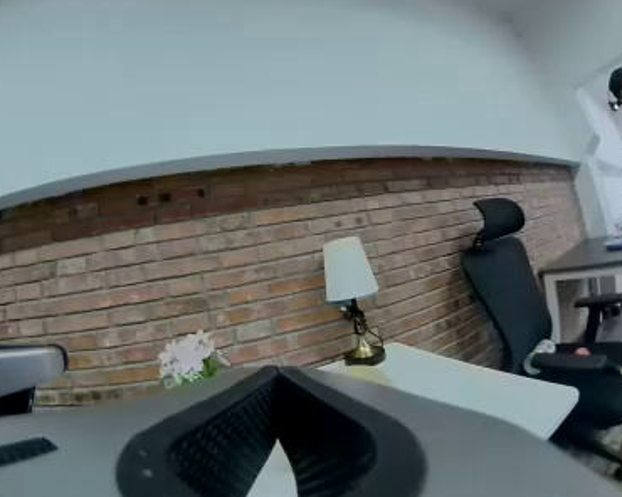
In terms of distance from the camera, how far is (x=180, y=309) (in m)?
0.696

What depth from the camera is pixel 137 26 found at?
2.001 ft

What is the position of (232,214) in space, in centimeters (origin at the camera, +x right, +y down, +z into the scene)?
(-25.5, -11.4, 79.8)

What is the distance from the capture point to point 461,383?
0.498 m

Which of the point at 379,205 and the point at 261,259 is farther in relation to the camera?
the point at 379,205

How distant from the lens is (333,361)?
82.3 cm

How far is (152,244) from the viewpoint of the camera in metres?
0.699

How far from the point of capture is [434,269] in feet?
3.357

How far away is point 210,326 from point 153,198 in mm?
456

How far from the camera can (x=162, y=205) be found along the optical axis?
0.727 meters

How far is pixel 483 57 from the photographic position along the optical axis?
133.7cm

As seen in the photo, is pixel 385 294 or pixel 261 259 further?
pixel 385 294

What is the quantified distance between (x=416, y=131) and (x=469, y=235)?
557 mm

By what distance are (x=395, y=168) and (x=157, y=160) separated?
2.982 ft

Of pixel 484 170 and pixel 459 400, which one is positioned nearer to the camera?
pixel 459 400

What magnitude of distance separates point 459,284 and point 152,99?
4.487 feet

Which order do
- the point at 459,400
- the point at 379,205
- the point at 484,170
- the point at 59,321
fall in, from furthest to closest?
the point at 484,170
the point at 379,205
the point at 59,321
the point at 459,400

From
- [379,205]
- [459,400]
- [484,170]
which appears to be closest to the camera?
[459,400]

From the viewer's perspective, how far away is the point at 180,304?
69.9cm

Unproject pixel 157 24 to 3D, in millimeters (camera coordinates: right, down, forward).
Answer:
(-541, -843, 640)

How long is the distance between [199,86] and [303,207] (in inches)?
21.11

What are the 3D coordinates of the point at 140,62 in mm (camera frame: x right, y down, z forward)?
(-548, -626, 608)

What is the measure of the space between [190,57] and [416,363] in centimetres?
119.4
